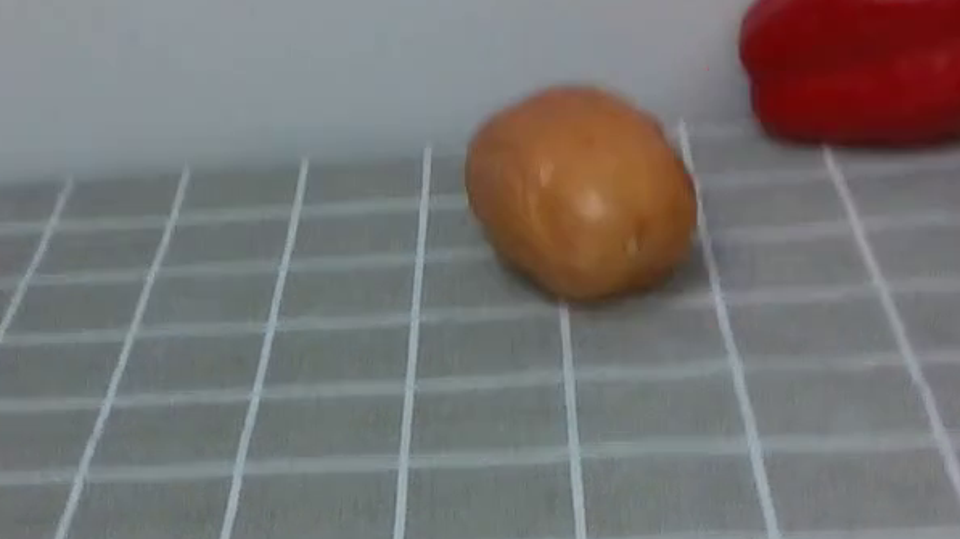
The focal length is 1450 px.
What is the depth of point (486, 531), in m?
0.370
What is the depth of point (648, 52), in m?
0.538
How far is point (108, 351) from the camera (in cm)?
46.1
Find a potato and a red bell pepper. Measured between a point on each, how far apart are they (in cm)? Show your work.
Potato: at (581, 193), depth ≈ 42.1 cm
Red bell pepper: at (883, 36), depth ≈ 47.4 cm
Offset in the image plane ≈ 12.4 cm
Depth offset = 47.4 − 42.1 = 5.3 cm
Distance = √(offset in the image plane² + depth offset²) = √(12.4² + 5.3²) = 13.5 cm
